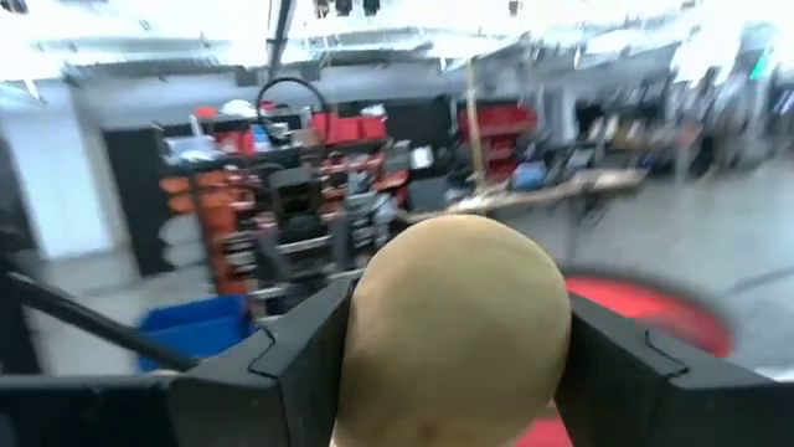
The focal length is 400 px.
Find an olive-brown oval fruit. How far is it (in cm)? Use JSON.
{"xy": [455, 348], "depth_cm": 7.7}
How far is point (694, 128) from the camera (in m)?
4.936
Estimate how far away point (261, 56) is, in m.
4.547
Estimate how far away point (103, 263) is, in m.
4.563
